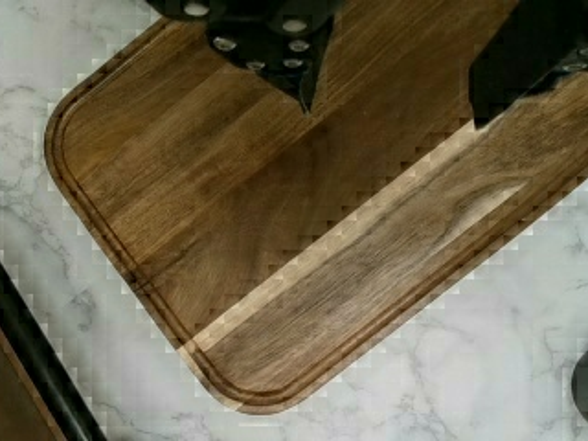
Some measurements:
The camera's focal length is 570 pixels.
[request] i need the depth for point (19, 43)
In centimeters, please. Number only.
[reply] 47.7
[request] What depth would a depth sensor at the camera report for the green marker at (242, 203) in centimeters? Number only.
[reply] Not in this picture.
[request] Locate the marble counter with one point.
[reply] (530, 350)
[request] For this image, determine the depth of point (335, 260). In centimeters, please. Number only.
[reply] 43.9
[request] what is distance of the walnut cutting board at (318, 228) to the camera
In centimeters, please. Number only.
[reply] 44.2
